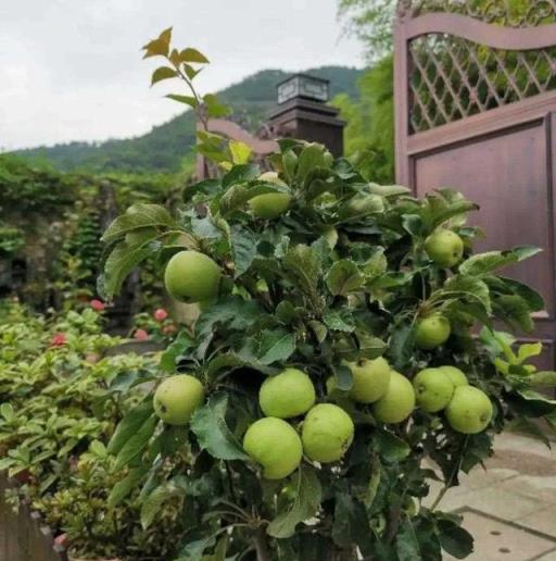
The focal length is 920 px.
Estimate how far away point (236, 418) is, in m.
1.034
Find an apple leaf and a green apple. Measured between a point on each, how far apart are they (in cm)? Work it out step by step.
Apple leaf: at (495, 260), depth ≈ 108.0 cm
Green apple: at (274, 447), depth ≈ 99.2 cm
Difference in the image plane ≈ 32.9 cm
Depth difference = 108.0 - 99.2 = 8.8 cm
Distance = √(difference in the image plane² + depth difference²) = √(32.9² + 8.8²) = 34.1 cm
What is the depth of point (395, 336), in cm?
107.6
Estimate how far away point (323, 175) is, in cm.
106.6
